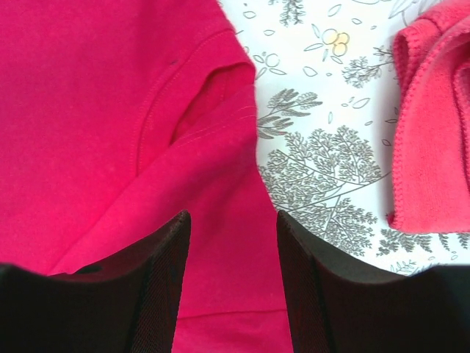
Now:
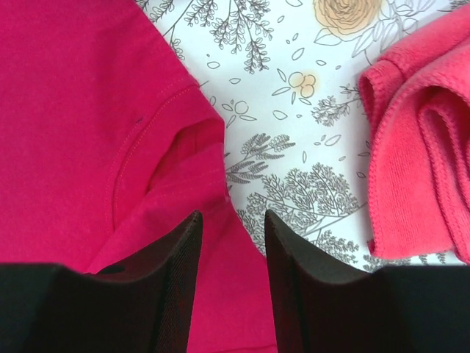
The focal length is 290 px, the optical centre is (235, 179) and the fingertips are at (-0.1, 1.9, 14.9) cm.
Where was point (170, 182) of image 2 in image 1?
[197, 127]
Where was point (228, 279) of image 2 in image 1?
[242, 237]
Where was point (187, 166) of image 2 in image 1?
[215, 112]
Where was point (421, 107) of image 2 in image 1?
[458, 67]
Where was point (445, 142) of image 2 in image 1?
out of view
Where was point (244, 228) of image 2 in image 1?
[263, 184]
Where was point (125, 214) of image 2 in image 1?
[150, 158]
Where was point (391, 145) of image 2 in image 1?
[422, 107]
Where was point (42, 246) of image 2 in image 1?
[67, 180]
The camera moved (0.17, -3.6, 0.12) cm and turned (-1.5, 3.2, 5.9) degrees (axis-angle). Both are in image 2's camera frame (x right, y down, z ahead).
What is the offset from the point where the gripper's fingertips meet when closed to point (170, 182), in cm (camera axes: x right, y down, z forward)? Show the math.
Match in image 1: (197, 127)
Lens distortion: small
Without the rotation = (197, 127) rotated by (1.5, -3.2, -5.9) degrees = (175, 124)
Disparity in y = 124 − 182 = -58 px
Pixels from centre = 124 − 179 = -55 px
Depth = (focal length × move down − pixels from centre × move ahead) ÷ disparity = (290 × (-3.6) − (-55) × 0.12) ÷ (-58) = (-1044 − (-6.6)) ÷ (-58) = -1037.4 ÷ (-58) = 17.9 cm
Right of the camera = (x − centre x) × depth ÷ focal length = (170 − 235) × 17.9 ÷ 290 = -4.0 cm
Down from the camera = (y − centre y) × depth ÷ focal length = (182 − 179) × 17.9 ÷ 290 = 0.2 cm
Offset = (right, down, depth) − fingertips = (-4.0, 0.2, 17.9) − (-0.1, 1.9, 14.9) = (-3.9, -1.7, 3.0) cm
Would closing now pinch that exact spot? no
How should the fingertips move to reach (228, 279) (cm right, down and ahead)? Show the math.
Match in image 1: (242, 237)
Lens distortion: small
Without the rotation = (242, 237) rotated by (1.5, -3.2, -5.9) degrees = (231, 229)
Disparity in y = 229 − 279 = -50 px
Pixels from centre = 229 − 179 = 50 px
Depth = (focal length × move down − pixels from centre × move ahead) ÷ disparity = (290 × (-3.6) − 50 × 0.12) ÷ (-50) = (-1044 − 6) ÷ (-50) = -1050 ÷ (-50) = 21.0 cm
Right of the camera = (x − centre x) × depth ÷ focal length = (228 − 235) × 21.0 ÷ 290 = -0.5 cm
Down from the camera = (y − centre y) × depth ÷ focal length = (279 − 179) × 21.0 ÷ 290 = 7.2 cm
Offset = (right, down, depth) − fingertips = (-0.5, 7.2, 21.0) − (-0.1, 1.9, 14.9) = (-0.4, 5.3, 6.1) cm
Would closing now pinch that exact spot? no
